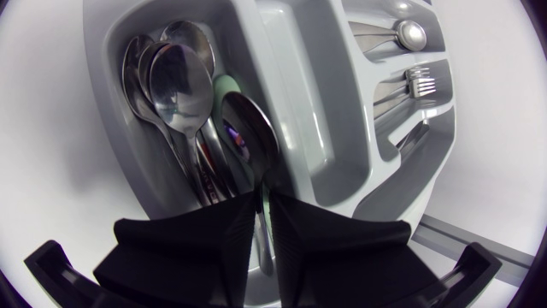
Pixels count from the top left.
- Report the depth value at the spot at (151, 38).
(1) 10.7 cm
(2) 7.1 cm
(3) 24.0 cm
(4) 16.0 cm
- 2
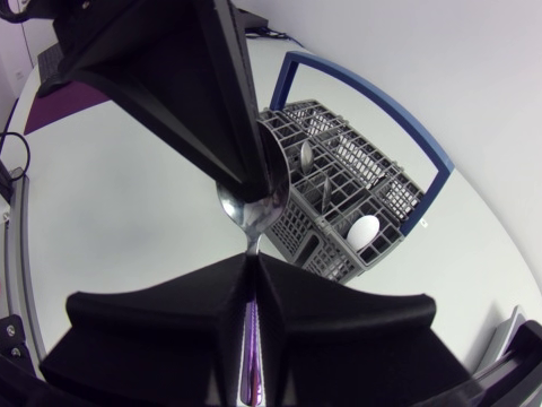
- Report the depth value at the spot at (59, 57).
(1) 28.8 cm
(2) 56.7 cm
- 2
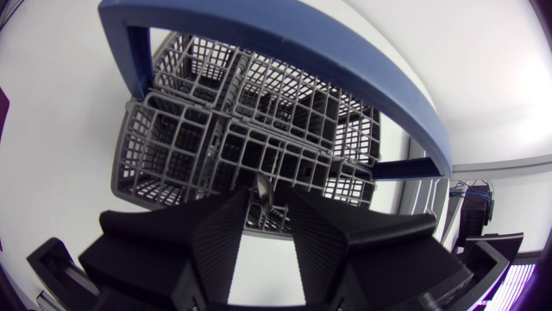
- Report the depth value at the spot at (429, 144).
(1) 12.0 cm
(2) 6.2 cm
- 2
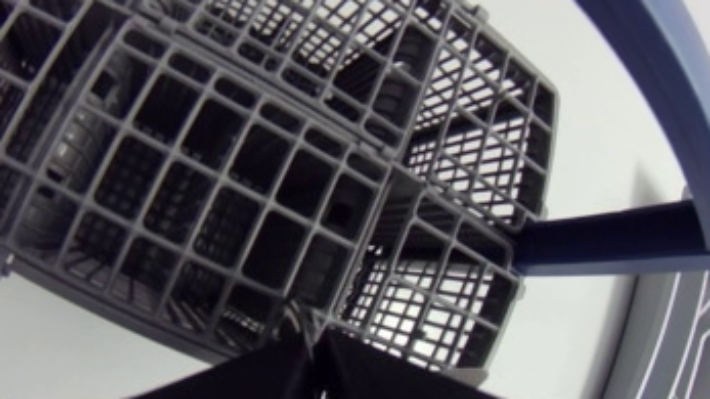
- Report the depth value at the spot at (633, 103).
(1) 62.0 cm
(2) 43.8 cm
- 2
